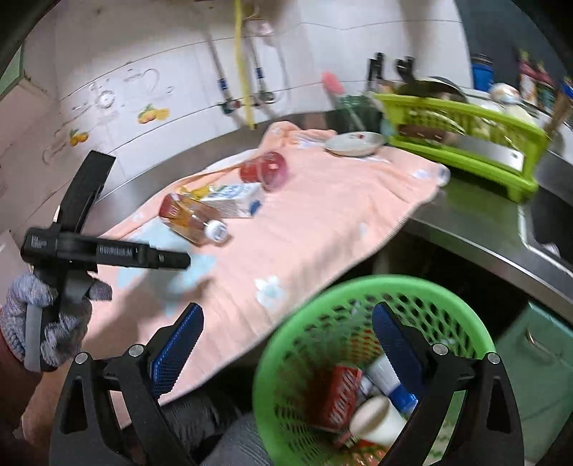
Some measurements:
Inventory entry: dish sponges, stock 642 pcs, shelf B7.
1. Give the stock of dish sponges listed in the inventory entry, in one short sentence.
The listed stock of dish sponges is 642 pcs.
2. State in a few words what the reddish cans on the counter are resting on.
A pink cloth
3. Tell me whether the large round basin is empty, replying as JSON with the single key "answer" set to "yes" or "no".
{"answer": "no"}
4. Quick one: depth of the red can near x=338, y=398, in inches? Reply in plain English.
It's about 10.1 in away.
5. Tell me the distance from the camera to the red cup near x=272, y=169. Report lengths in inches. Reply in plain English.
Close to 17.2 in.
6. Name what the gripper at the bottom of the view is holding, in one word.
Nothing
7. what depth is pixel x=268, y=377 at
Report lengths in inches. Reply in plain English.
It's roughly 7.8 in from the lens.
